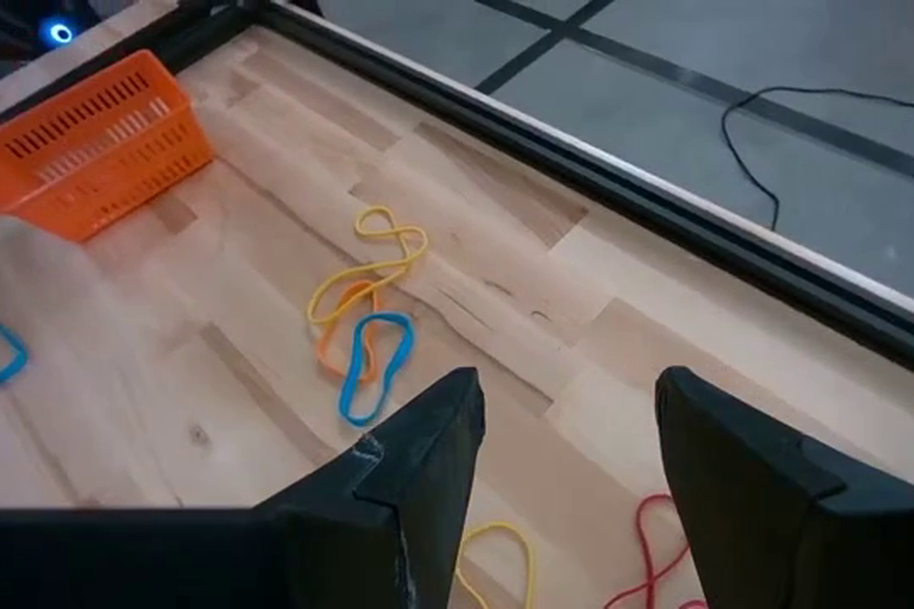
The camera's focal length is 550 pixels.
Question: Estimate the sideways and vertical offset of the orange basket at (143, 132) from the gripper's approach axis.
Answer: left 29.5 cm and up 3.1 cm

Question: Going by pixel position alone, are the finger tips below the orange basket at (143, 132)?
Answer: yes

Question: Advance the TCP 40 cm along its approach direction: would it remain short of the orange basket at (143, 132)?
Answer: no

